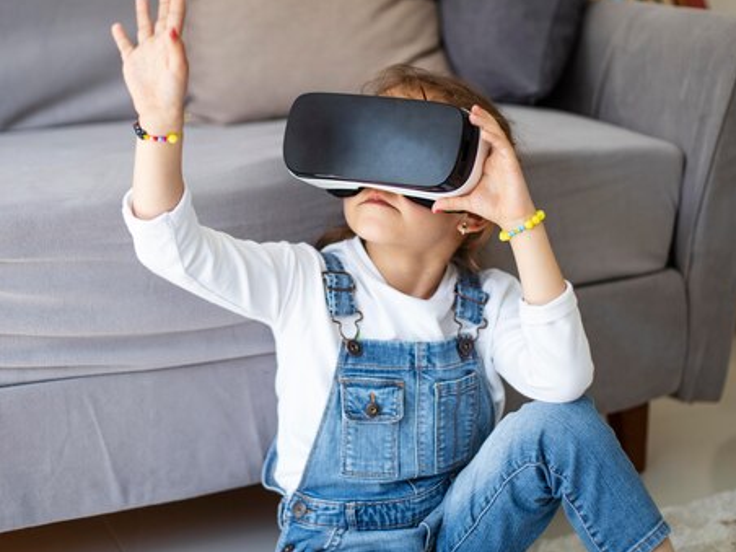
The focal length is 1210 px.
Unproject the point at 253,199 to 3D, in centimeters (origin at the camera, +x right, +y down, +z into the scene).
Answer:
(-14, -9, 145)

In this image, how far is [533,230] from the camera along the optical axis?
1216 millimetres

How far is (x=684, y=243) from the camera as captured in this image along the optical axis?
175cm

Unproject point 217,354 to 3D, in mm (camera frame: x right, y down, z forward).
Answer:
(-181, 94, 1449)

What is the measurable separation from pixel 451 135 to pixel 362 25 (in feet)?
2.61

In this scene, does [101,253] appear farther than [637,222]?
No

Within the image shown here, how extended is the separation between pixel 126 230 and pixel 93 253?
0.05 metres

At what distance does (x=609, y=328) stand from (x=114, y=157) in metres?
0.72

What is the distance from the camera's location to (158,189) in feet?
3.75

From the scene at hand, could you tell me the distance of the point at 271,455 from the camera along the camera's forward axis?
4.67 ft

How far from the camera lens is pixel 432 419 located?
1.30m

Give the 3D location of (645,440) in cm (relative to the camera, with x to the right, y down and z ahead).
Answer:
(42, 25, 185)

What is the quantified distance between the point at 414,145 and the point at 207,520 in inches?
27.6

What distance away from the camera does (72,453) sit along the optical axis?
1384mm

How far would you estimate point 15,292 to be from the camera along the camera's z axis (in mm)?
1336

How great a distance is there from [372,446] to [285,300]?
0.59 feet

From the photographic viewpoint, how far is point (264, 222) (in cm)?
146

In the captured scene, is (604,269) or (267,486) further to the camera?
(604,269)

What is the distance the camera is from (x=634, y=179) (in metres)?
1.69

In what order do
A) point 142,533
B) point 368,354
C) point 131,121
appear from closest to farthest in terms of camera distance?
point 368,354
point 142,533
point 131,121

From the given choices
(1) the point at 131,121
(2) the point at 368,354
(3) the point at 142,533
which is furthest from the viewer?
(1) the point at 131,121

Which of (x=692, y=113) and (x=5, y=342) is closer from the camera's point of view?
(x=5, y=342)

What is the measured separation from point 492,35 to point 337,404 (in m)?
0.87
